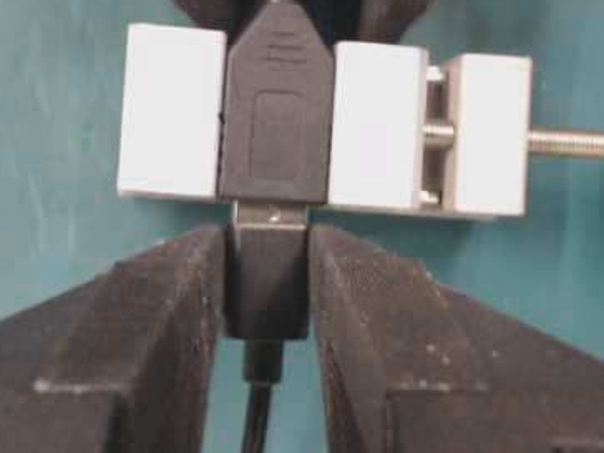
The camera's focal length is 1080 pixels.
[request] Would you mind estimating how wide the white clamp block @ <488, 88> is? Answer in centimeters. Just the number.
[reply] 1.1
